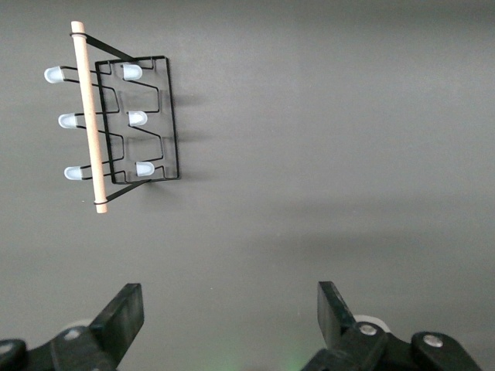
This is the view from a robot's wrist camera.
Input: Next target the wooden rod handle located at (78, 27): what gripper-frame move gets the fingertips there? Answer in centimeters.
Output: 20.3 cm to the left; 24.4 cm up; 22.7 cm forward
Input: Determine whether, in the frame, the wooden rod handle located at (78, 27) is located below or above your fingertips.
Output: above
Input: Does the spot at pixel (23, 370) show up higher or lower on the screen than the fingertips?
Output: lower
